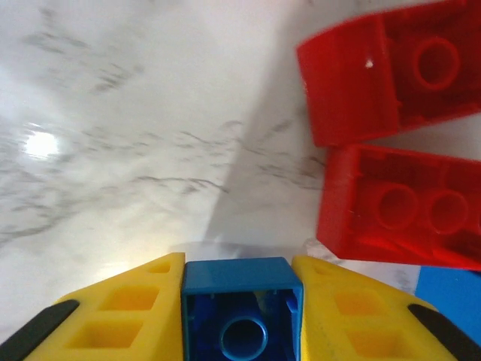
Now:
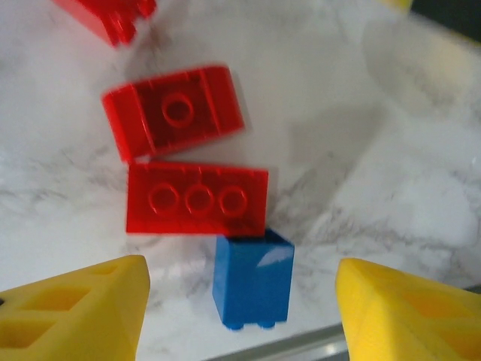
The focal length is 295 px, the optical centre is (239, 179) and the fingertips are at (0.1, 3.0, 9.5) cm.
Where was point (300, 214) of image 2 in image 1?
out of view
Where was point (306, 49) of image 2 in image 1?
out of view
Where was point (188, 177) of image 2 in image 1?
[433, 174]
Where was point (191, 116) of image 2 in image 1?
[453, 75]
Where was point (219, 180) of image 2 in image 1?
[479, 182]
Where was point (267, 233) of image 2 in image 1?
out of view
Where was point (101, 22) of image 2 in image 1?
out of view
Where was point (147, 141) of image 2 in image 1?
[386, 110]
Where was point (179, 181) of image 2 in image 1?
[419, 180]
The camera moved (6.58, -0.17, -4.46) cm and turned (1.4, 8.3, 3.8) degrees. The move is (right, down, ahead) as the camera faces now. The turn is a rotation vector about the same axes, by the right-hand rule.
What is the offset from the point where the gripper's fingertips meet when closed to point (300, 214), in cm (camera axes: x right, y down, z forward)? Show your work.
Match in image 1: out of view, so can't triangulate
Depth by eye ≈ 17.1 cm
Right of the camera = (x − centre x) × depth ÷ focal length = (300 − 239) × 17.1 ÷ 295 = 3.5 cm
Down from the camera = (y − centre y) × depth ÷ focal length = (214 − 179) × 17.1 ÷ 295 = 2.0 cm
Offset = (right, down, depth) − fingertips = (3.5, 2.0, 17.1) − (0.1, 3.0, 9.5) = (3.4, -1.0, 7.6) cm
Between the fingers? no
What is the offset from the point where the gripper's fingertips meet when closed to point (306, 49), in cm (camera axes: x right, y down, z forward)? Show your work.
Match in image 1: out of view, so can't triangulate
Depth by eye ≈ 16.5 cm
Right of the camera = (x − centre x) × depth ÷ focal length = (306 − 239) × 16.5 ÷ 295 = 3.7 cm
Down from the camera = (y − centre y) × depth ÷ focal length = (49 − 179) × 16.5 ÷ 295 = -7.3 cm
Offset = (right, down, depth) − fingertips = (3.7, -7.3, 16.5) − (0.1, 3.0, 9.5) = (3.6, -10.3, 7.0) cm
Between the fingers? no
